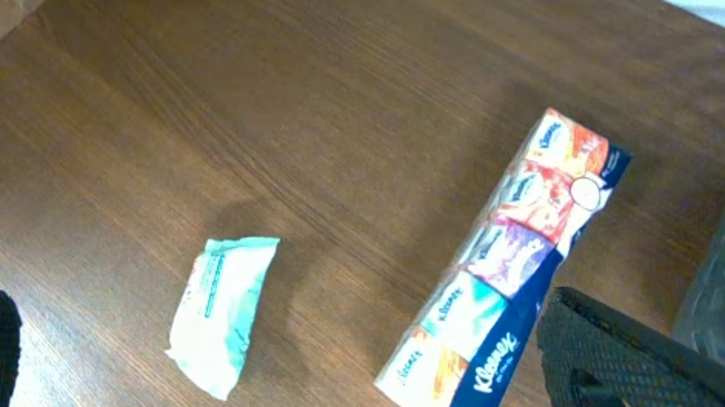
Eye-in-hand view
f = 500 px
Operator question: how far should I jog the arm left/right and up/down to center on the long Kleenex tissue pack at (x=445, y=376), in cm? Move 10 centimetres to the right and 23 centimetres down.
How far must the jaws travel forward to reach the level of the long Kleenex tissue pack at (x=445, y=376), in cm? 17 centimetres along the approach axis.
